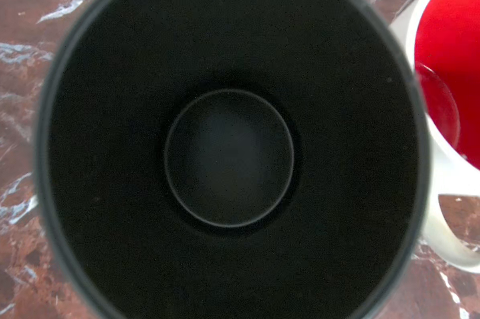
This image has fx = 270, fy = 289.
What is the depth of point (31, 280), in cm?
15.8
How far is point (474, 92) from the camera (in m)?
0.158
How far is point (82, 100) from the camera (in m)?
0.065
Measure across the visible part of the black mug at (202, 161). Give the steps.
True size ≈ 8.0 cm
Edges: (35, 159), (429, 164)
Size in the image = √((429 - 35)² + (164 - 159)²) = 394 px
